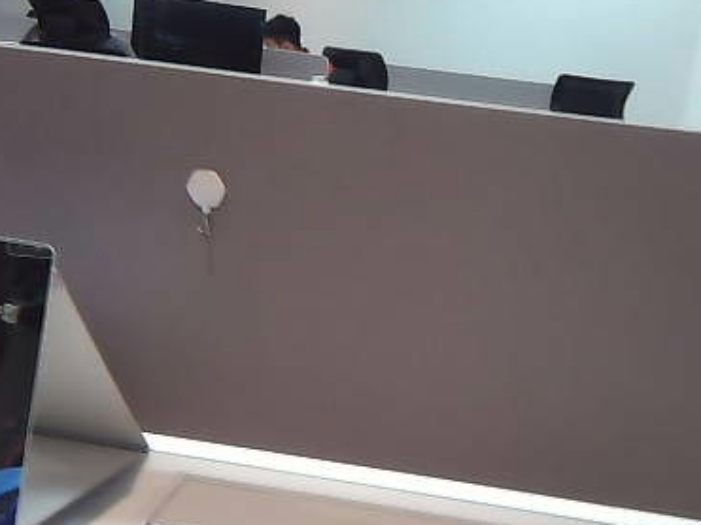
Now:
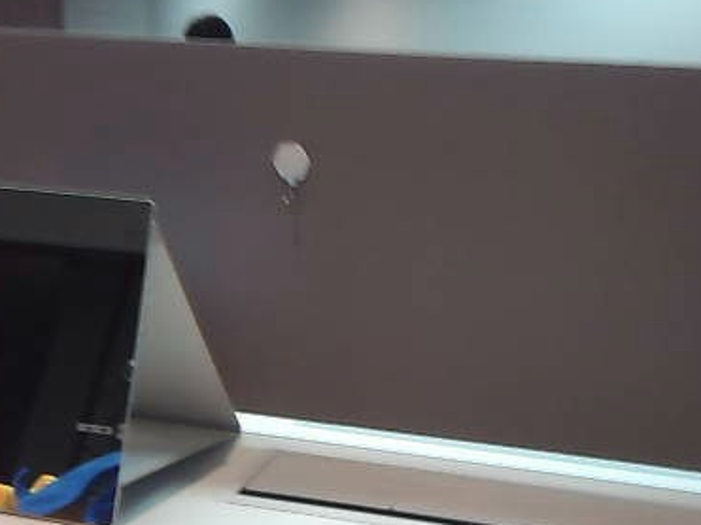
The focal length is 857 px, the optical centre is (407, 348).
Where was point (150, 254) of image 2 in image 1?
[51, 301]
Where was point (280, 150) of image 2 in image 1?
[194, 176]
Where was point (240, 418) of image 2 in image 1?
[149, 438]
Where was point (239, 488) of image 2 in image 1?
[144, 524]
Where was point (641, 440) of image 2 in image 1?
[545, 475]
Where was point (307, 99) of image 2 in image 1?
[221, 124]
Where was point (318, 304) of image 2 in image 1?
[230, 331]
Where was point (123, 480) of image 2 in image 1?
out of view
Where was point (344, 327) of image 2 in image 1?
[257, 354]
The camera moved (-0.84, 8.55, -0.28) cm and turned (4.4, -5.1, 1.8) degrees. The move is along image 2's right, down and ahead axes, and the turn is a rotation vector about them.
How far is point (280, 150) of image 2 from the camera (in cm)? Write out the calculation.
Match in image 1: (194, 176)
Lens distortion: small
Corrected for the turn = (194, 176) rotated by (-4.4, 5.1, -1.8) degrees = (271, 251)
Parallax in y = 251 - 150 = 101 px
Pixels from centre = 251 - 348 = -97 px
Depth = (focal length * move down - pixels from centre * move ahead) / parallax = (857 * 8.55 - (-97) * (-0.28)) / 101 = (7327.35 - 27.16) / 101 = 7300.19 / 101 = 72.3 cm
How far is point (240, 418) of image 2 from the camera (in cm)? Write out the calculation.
Match in image 1: (149, 438)
Lens distortion: small
Corrected for the turn = (149, 438) rotated by (-4.4, 5.1, -1.8) degrees = (232, 509)
Parallax in y = 509 - 418 = 91 px
Pixels from centre = 509 - 348 = 161 px
Depth = (focal length * move down - pixels from centre * move ahead) / parallax = (857 * 8.55 - 161 * (-0.28)) / 91 = (7327.35 - (-45.08)) / 91 = 7372.43 / 91 = 81.0 cm
